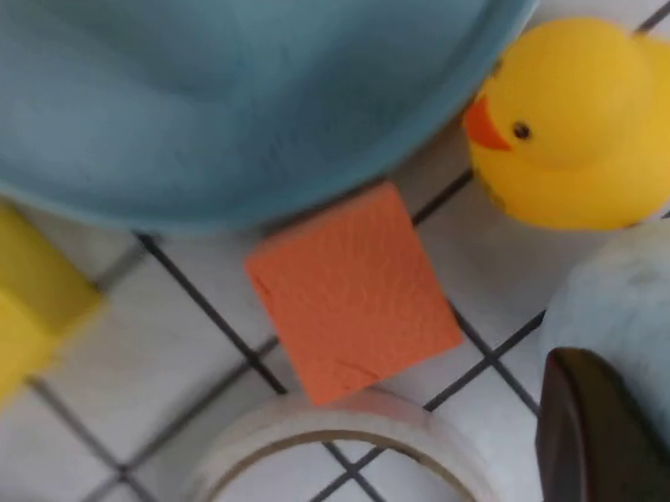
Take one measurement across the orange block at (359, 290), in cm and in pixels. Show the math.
Actual size ≈ 3.8 cm
Endpoints: (275, 329), (428, 259)
Apparent size = √((428 − 275)² + (329 − 259)²) = 168 px
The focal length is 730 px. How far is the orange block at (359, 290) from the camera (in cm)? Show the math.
Distance from the camera = focal length × actual size ÷ apparent size = 730 × 3.8 ÷ 168 = 16.5 cm
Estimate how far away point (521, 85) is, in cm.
15.9
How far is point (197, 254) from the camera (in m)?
0.203
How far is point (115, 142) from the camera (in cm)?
18.8
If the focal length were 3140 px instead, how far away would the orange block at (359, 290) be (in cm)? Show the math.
Distance from the camera = focal length × actual size ÷ apparent size = 3140 × 3.8 ÷ 168 = 71.0 cm
